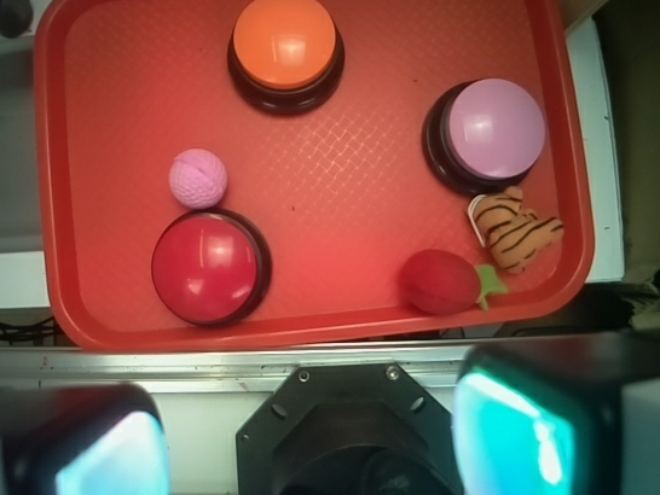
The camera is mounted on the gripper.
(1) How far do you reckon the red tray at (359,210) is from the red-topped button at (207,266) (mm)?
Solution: Approx. 117 millimeters
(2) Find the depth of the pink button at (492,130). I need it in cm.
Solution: Approx. 27.6 centimeters
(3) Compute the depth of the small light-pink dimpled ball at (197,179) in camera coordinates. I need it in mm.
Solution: Approx. 265 millimeters
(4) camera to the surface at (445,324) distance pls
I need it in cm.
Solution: Approx. 28.8 centimeters
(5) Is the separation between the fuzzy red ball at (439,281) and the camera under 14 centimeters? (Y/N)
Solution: N
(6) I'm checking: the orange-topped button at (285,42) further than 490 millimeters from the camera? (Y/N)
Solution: N
